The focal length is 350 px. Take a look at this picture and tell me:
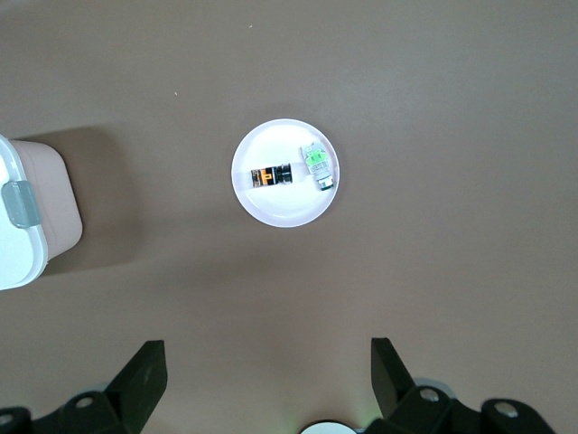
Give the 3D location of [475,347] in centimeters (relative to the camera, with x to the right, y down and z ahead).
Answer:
(35.2, 24.6, 66.1)

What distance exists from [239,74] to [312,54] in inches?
4.89

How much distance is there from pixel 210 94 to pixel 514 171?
53.4cm

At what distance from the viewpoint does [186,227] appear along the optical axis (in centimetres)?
64.2

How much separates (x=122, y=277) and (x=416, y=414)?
678 millimetres

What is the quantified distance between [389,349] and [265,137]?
1.662ft

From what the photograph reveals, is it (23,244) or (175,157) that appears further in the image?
(175,157)

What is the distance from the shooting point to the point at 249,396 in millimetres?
706

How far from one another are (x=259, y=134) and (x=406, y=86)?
25.7 centimetres

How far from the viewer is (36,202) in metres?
0.501

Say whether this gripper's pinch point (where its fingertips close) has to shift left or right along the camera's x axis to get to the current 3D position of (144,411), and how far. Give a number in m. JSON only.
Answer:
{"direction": "left", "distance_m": 0.043}

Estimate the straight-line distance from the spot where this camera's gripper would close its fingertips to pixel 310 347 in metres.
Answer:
0.550

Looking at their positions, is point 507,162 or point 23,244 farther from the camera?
point 507,162

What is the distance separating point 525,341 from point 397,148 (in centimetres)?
44.0

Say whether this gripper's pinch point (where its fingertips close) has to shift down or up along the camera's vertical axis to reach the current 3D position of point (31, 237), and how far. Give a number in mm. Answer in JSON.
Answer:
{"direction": "up", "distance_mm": 33}

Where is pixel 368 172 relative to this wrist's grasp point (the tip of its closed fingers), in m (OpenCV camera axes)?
(0.144, -0.140, 0.441)

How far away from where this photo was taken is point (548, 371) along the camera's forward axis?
66.2cm

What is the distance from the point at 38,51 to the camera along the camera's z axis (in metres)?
0.592

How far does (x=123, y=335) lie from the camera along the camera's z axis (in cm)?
69.3

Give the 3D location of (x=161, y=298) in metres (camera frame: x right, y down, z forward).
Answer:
(-0.251, 0.155, 0.673)

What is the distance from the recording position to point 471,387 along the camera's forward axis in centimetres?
67.8

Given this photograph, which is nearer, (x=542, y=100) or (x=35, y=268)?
(x=35, y=268)

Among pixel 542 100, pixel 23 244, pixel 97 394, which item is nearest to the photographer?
pixel 97 394

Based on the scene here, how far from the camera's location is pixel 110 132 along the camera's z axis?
2.014 ft

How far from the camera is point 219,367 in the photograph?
69.6 cm

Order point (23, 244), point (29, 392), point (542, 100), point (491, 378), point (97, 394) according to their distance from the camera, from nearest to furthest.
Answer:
point (97, 394) → point (23, 244) → point (542, 100) → point (491, 378) → point (29, 392)

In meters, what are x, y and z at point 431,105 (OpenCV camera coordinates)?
(0.233, -0.188, 0.578)
